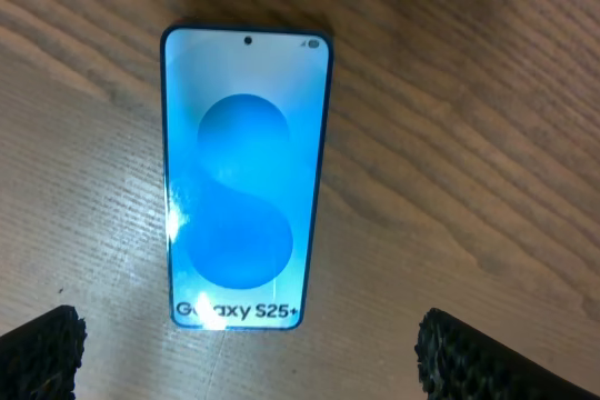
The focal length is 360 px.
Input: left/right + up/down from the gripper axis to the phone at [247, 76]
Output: 0.1 inches to the left, 2.0 inches up
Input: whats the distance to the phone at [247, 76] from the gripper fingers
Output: 4.3 inches
